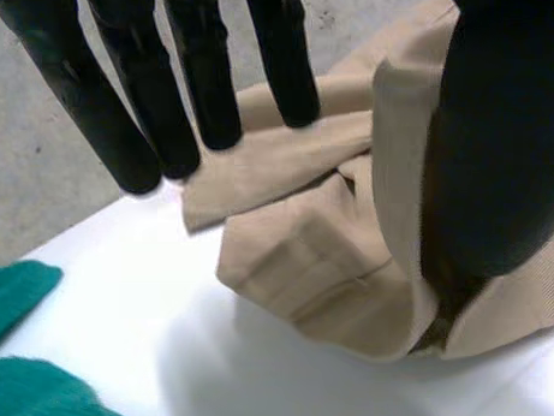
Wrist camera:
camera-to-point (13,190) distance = 0.554 meters
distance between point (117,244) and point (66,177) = 0.210 meters
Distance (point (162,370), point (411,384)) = 0.116 meters
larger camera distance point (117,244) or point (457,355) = point (117,244)
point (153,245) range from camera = 0.365 meters
